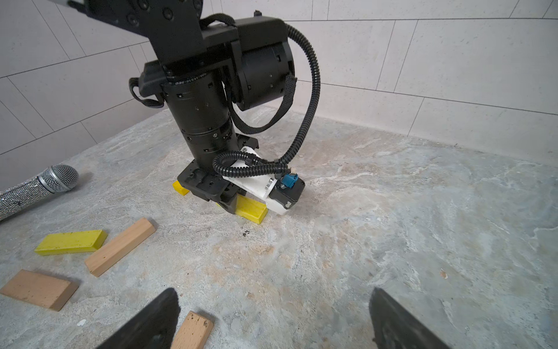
Query: If I'm looking through this camera, how far away is the tan bar @ (193, 331)? Tell me briefly.
Result: Roughly 20.8 centimetres.
Query: Which of the silver mic @ (39, 188) and the yellow bar @ (72, 242) is the camera farther from? Tell me briefly.
Result: The silver mic, by depth.
Query: Between point (151, 139) and the yellow block @ (252, 209), which is further from where the shot was taken? Tell me briefly.
Result: Point (151, 139) is further.
